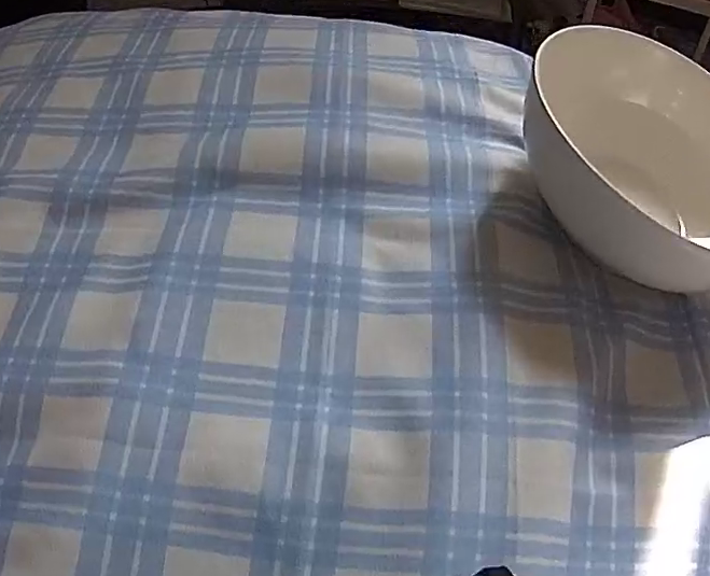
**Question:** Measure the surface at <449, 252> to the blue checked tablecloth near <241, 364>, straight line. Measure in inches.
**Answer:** 4.0 inches

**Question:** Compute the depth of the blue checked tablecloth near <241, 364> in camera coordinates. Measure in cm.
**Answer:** 24.8 centimeters

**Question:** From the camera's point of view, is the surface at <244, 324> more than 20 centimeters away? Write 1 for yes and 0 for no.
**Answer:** 1

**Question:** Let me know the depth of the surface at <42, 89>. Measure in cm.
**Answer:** 34.2 centimeters

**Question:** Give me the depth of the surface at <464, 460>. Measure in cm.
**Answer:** 22.8 centimeters

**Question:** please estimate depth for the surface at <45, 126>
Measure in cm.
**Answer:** 32.3 centimeters

